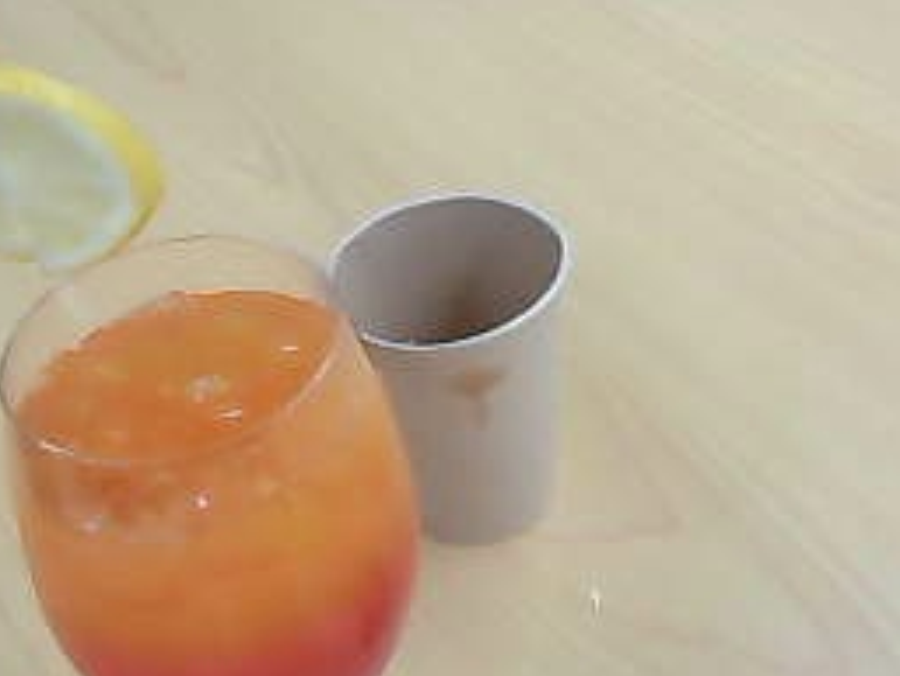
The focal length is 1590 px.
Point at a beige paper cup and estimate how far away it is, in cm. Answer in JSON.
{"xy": [453, 278], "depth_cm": 51.9}
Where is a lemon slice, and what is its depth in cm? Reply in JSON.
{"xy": [40, 173], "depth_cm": 27.9}
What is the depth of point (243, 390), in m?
0.302
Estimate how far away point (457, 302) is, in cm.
52.4
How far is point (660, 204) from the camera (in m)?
0.647
